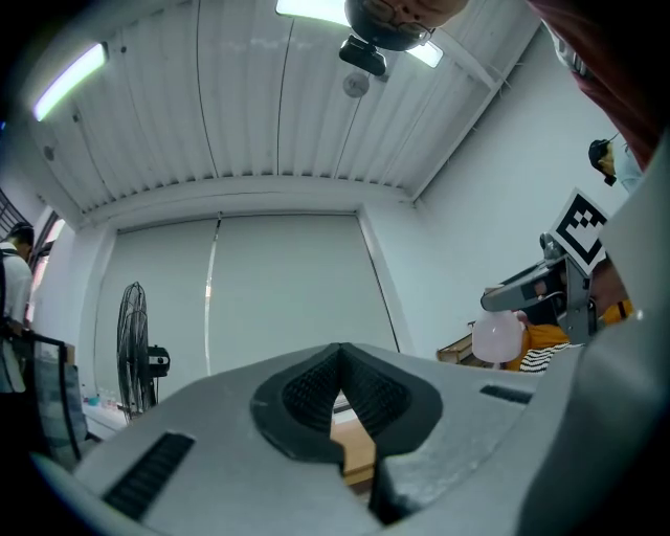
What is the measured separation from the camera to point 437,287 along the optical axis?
5.632 feet

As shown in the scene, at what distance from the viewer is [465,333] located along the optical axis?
1535 millimetres

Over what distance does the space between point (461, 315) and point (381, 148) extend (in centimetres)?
232.7

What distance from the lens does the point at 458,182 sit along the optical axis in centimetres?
172.1

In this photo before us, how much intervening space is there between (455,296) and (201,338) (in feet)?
9.251

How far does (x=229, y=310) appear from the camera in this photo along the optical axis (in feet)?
4.064

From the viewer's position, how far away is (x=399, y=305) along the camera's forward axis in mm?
1492

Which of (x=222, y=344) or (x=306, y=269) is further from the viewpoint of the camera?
(x=306, y=269)

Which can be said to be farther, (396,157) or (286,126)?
(396,157)

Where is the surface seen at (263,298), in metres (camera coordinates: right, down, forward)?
(-0.676, 0.303, 1.366)

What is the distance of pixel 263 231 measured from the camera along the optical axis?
167.6cm

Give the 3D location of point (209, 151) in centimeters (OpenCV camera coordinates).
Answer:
(-133.7, -121.6, 117.6)

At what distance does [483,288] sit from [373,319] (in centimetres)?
143.0

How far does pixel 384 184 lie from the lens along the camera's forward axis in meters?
2.238

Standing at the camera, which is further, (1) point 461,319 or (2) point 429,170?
(2) point 429,170

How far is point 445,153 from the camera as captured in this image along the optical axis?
5.393ft

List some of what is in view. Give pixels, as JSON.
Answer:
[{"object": "container", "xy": [497, 336]}]

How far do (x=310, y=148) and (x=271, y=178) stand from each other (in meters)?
0.583
